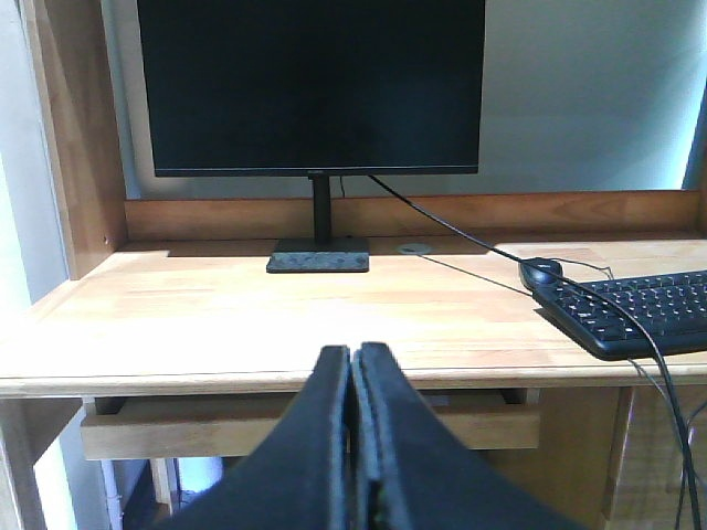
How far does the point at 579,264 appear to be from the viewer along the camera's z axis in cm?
93.1

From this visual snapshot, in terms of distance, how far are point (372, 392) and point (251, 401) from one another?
588mm

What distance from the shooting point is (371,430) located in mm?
85

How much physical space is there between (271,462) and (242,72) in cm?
86.9

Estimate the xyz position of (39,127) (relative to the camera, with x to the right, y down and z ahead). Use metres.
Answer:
(-0.504, -0.191, 0.883)

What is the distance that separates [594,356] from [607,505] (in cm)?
21.0

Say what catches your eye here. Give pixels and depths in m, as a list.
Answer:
- monitor (314, 88): 0.879 m

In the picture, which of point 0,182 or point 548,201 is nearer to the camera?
point 0,182

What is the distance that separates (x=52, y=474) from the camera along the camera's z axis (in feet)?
3.25

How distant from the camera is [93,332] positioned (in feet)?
2.30

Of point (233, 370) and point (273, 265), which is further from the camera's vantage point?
point (273, 265)

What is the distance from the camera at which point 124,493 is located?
119.0 centimetres

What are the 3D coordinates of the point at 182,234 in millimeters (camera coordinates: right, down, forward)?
(-342, -25, 1092)

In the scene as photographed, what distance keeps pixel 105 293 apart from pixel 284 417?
0.83m

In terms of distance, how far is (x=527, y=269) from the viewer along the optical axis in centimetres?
84.1

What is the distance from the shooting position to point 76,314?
754 millimetres

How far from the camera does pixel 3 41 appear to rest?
2.651 ft

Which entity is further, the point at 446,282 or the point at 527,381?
the point at 446,282
